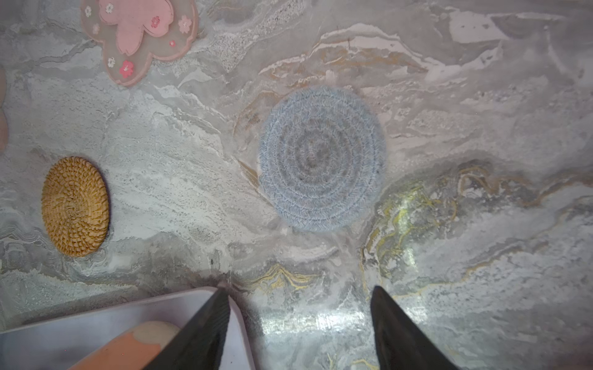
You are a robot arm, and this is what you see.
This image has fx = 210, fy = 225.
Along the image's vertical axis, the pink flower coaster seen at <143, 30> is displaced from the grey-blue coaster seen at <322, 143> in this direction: up.
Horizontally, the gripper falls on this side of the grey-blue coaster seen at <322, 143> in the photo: left
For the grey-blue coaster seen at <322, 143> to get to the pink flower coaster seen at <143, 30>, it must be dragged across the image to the left.
